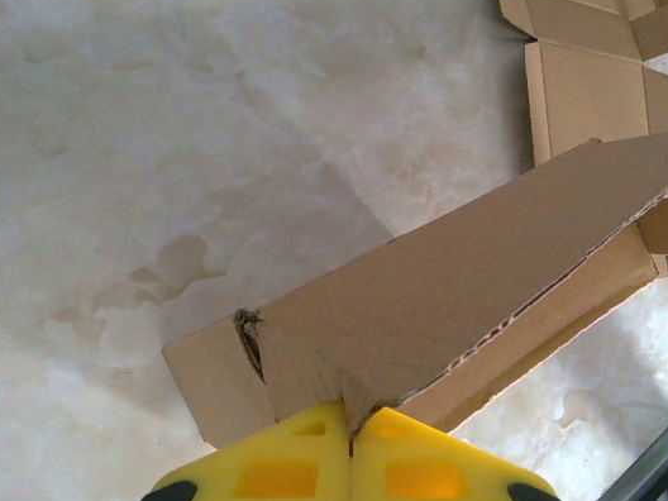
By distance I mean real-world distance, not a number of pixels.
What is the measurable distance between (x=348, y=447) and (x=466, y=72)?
13.38 inches

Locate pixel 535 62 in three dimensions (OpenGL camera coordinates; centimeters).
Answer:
(15.5, 14.4, -37.6)

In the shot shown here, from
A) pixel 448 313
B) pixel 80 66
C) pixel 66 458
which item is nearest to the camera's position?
pixel 448 313

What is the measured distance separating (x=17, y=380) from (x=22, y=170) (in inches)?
3.66

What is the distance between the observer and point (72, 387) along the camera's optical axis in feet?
0.74

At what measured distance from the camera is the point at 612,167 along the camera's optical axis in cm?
14.4

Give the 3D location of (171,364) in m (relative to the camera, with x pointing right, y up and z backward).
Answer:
(-0.078, -0.055, -0.241)

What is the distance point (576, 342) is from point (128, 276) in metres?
0.32

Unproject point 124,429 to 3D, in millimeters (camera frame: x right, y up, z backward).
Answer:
(-98, -83, -233)

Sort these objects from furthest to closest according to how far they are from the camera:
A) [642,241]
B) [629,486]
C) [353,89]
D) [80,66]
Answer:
[629,486] > [353,89] > [80,66] > [642,241]

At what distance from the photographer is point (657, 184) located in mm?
126

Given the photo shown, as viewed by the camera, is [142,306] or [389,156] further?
[389,156]

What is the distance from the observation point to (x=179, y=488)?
6.3 centimetres

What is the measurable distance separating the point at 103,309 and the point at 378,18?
24.6cm

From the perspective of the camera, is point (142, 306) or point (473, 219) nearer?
point (473, 219)

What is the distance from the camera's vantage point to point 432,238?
0.13m

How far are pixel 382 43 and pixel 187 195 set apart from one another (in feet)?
0.55

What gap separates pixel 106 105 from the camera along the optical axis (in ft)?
0.81

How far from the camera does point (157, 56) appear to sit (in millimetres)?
259

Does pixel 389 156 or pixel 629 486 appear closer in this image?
pixel 389 156

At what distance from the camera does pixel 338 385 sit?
89mm

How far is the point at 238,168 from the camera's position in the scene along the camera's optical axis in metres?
0.27
